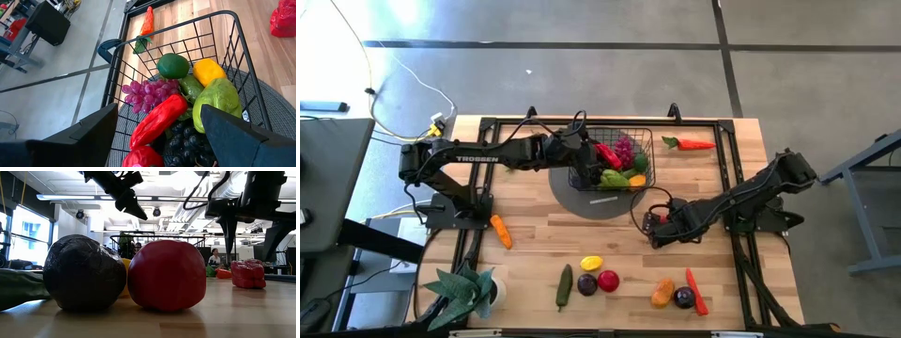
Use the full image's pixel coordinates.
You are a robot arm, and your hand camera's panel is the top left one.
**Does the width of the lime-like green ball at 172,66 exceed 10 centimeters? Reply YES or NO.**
NO

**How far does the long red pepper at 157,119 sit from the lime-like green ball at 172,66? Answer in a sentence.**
As the crow flies, the lime-like green ball at 172,66 to the long red pepper at 157,119 is 9.9 centimeters.

